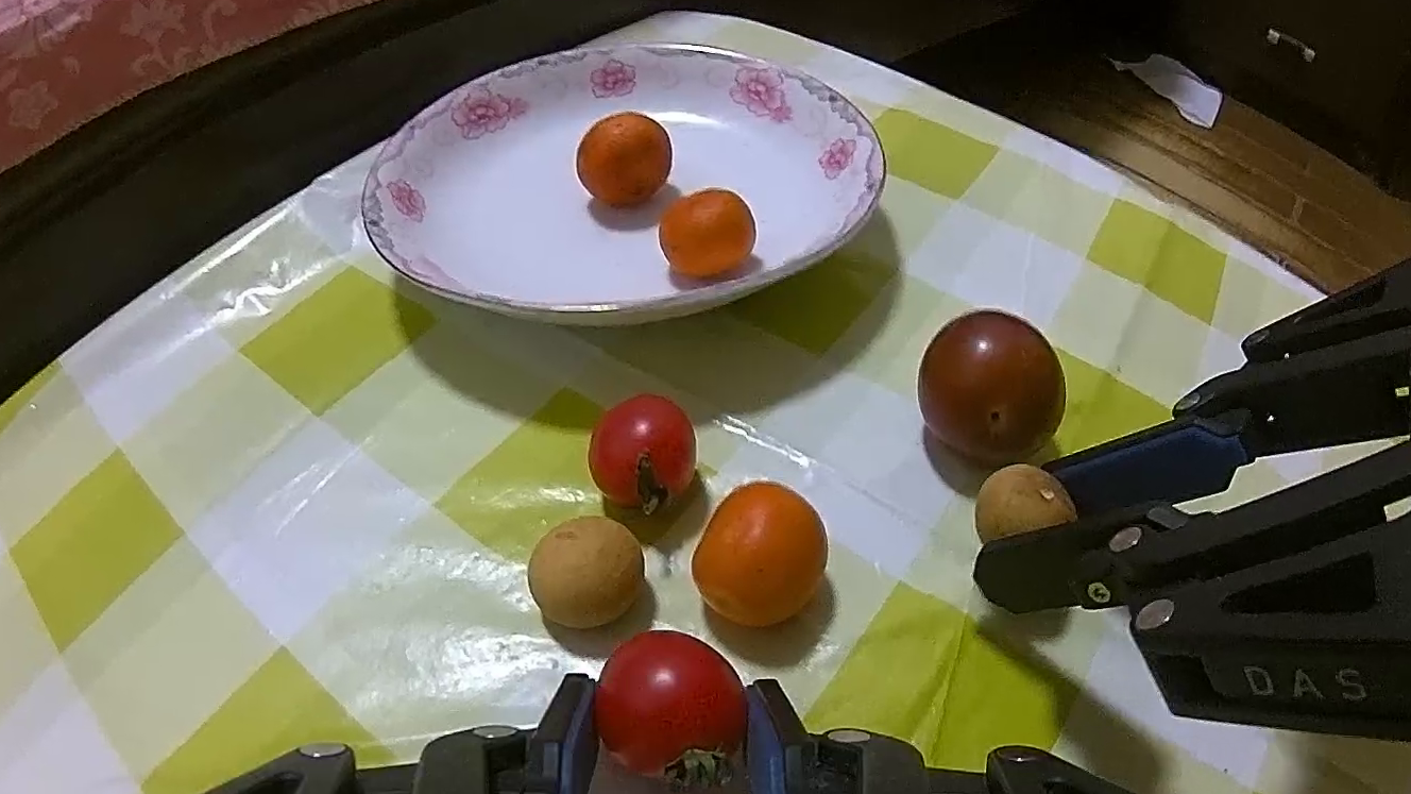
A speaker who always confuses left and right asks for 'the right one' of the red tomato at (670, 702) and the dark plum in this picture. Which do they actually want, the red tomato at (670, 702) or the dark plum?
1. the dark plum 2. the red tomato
2
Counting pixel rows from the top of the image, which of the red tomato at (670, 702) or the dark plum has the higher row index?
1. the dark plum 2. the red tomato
2
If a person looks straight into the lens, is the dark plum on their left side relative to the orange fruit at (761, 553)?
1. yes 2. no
1
